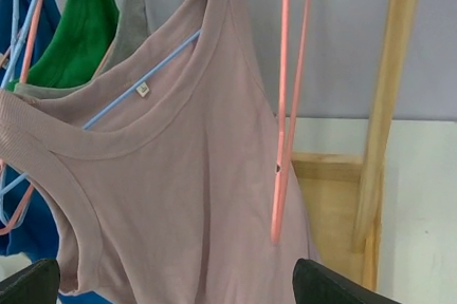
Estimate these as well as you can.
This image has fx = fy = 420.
the green garment @ (68, 63) depth estimate: 14.7in
the green garment @ (68, 63) side relative to gripper (left/right): left
